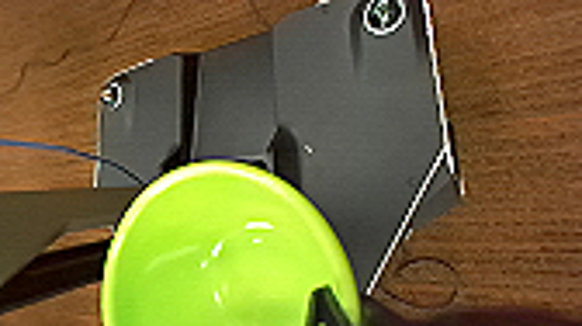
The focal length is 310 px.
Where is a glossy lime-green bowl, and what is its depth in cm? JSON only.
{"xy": [226, 251], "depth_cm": 16.6}
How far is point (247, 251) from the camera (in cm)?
16.4
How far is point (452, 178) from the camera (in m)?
0.398
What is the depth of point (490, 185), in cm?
59.2
